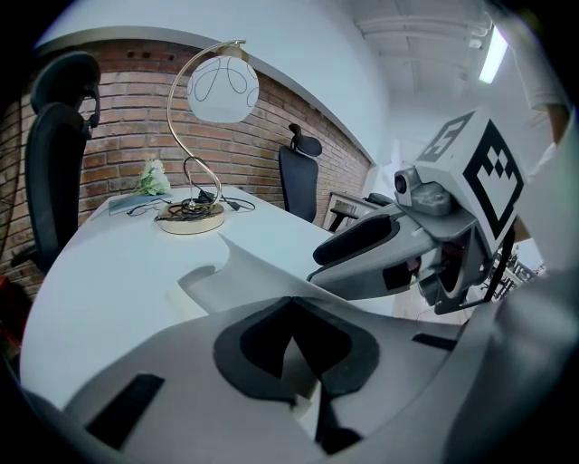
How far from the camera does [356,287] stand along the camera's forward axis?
84mm

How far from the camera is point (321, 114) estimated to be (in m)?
0.943

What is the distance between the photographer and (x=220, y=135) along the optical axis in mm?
561

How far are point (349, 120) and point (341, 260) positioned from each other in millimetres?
1538

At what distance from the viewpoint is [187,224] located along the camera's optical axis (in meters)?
0.212

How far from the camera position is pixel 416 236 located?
6.5 cm

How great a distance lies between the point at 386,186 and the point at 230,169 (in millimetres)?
3153

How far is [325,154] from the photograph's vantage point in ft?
3.995

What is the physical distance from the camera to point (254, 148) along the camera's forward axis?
72.5 centimetres

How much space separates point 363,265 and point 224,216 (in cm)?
33.3

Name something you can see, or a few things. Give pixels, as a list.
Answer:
- case [243, 264]

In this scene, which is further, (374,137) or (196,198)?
(374,137)

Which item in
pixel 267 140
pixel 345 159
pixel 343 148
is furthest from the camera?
pixel 345 159

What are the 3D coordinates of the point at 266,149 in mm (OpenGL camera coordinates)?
(-154, 508, -783)

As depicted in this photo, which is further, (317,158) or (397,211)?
(317,158)

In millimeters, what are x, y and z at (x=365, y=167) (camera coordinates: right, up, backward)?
(1373, 1149, -2170)

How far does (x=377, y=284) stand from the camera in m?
0.076

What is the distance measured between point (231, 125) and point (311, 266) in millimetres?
780
